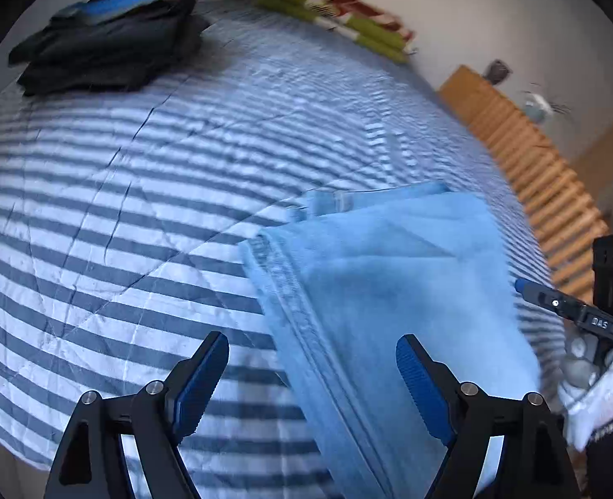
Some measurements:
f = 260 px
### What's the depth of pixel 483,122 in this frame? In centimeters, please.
96.3 cm

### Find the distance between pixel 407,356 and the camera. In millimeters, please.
97 mm

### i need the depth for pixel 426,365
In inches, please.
3.2 in

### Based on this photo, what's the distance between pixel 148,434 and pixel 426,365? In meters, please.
0.094 m

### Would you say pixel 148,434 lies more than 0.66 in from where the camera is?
Yes

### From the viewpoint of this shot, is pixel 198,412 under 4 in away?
Yes

